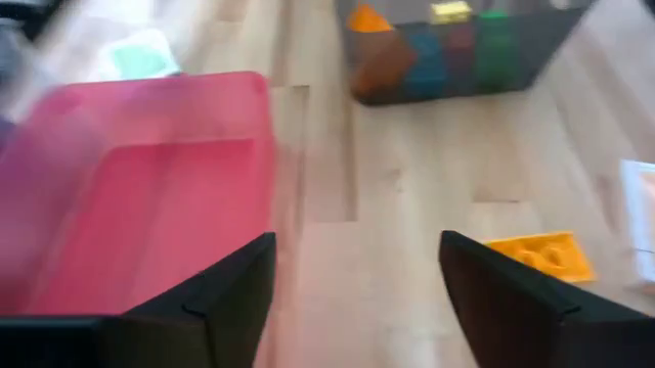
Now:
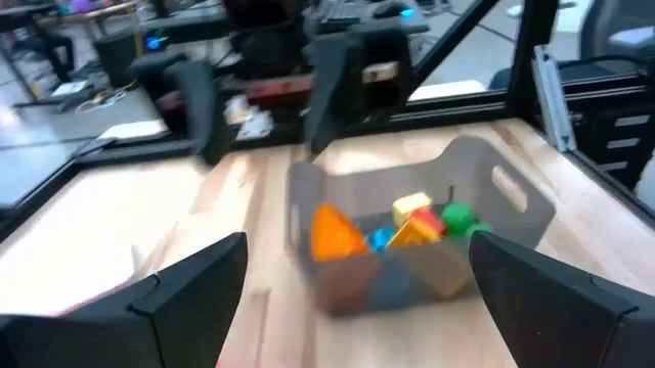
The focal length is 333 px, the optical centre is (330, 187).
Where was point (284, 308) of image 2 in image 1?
[323, 98]
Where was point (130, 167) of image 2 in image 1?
out of view
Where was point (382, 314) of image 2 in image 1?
[411, 104]
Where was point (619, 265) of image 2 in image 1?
[634, 73]
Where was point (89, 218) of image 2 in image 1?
[116, 23]
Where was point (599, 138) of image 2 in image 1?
out of view
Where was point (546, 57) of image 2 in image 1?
out of view
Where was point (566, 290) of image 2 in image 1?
on the gripper
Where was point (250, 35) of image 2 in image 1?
out of view
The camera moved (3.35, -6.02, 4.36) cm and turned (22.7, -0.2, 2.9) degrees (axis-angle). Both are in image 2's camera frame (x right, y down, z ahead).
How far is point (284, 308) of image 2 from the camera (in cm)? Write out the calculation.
In image 1: (323, 98)
Lens distortion: small
Without the rotation = (323, 98) rotated by (-22.7, 0.2, -2.9) degrees = (323, 233)
Parallax in y = 233 - 308 = -75 px
Pixels from centre = 233 - 187 = 46 px
Depth = (focal length · move down - pixels from centre · move ahead) / parallax = (333 · (-6.02) - 46 · 4.36) / (-75) = (-2004.66 - 200.56) / (-75) = -2205.22 / (-75) = 29.4 cm
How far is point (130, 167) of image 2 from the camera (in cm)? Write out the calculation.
In image 1: out of view, so can't triangulate
Depth by eye ≈ 53.9 cm
